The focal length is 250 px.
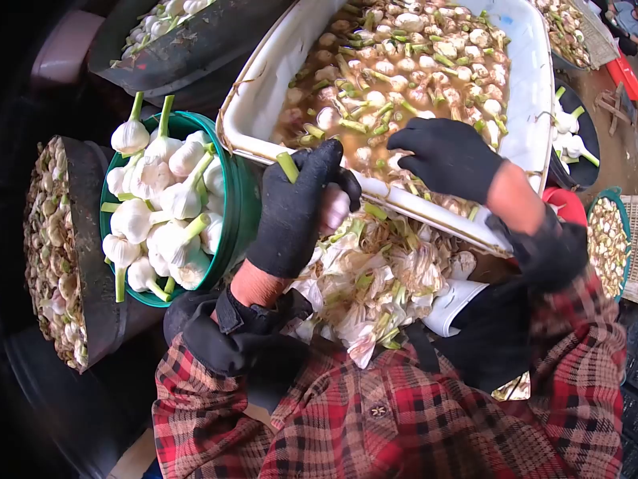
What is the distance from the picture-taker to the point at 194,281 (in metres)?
0.338

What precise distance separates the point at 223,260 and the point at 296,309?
0.435ft

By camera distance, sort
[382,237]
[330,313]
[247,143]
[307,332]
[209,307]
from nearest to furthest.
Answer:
[209,307] < [247,143] < [330,313] < [382,237] < [307,332]

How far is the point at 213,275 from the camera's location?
309 millimetres

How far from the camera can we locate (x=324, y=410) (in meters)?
0.207

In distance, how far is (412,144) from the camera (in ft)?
0.703

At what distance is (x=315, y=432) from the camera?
18.2 centimetres

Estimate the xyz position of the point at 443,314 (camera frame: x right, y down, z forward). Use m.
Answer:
(0.237, 0.146, 0.413)

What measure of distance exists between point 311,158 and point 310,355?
11.84 inches

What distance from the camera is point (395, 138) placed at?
238mm

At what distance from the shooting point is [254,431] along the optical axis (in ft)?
0.631

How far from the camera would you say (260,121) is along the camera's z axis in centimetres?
36.8

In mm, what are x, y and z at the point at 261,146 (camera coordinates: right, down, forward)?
(-77, -120, 298)

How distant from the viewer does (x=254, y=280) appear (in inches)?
7.69

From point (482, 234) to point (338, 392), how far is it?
0.278 m

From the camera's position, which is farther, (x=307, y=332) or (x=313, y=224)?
(x=307, y=332)

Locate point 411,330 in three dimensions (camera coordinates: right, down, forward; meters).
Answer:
(0.173, 0.175, 0.422)

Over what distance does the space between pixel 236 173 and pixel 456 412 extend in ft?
1.233

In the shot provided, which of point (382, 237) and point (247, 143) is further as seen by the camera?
point (382, 237)

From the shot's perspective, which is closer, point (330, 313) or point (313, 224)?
point (313, 224)

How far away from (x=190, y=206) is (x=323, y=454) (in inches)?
12.11

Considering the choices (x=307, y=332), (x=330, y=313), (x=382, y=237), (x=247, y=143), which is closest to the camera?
(x=247, y=143)

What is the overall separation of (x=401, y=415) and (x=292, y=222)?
7.86 inches
